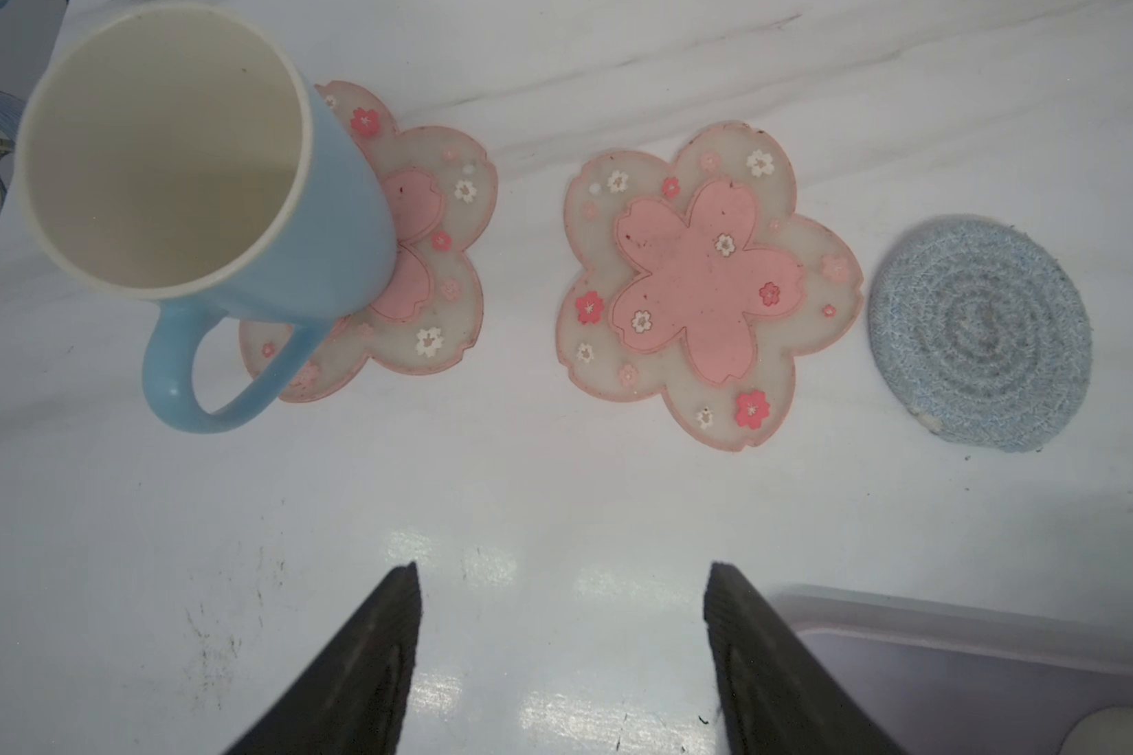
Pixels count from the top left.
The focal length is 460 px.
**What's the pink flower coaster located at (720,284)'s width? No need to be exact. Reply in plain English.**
Maybe 15 centimeters.

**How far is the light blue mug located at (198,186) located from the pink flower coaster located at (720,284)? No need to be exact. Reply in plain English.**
That's roughly 23 centimeters.

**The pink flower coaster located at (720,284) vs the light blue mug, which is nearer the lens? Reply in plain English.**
The light blue mug is in front.

